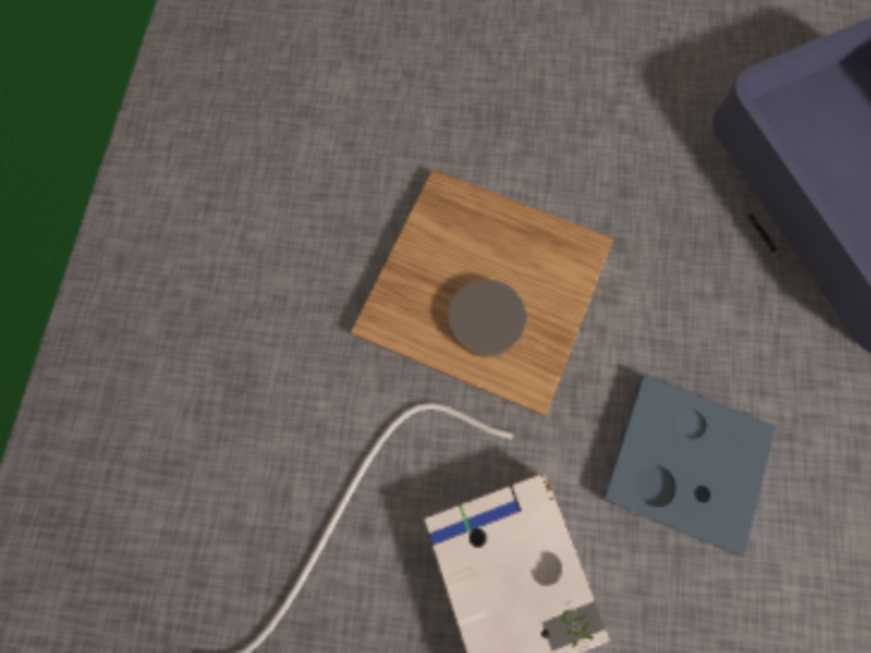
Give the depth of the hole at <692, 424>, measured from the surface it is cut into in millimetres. approx. 3 millimetres
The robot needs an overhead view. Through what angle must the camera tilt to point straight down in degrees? approx. 16 degrees
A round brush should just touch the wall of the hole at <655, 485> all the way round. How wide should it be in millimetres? approx. 27 millimetres
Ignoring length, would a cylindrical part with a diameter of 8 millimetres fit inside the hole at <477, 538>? yes
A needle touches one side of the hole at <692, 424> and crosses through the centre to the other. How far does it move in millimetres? approx. 19 millimetres
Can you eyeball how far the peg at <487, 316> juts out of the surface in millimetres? approx. 10 millimetres
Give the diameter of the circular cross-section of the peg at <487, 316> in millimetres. approx. 54 millimetres
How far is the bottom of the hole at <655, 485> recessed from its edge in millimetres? approx. 6 millimetres
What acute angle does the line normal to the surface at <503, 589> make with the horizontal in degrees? approx. 90 degrees
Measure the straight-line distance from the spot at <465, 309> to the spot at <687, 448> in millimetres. approx. 174 millimetres
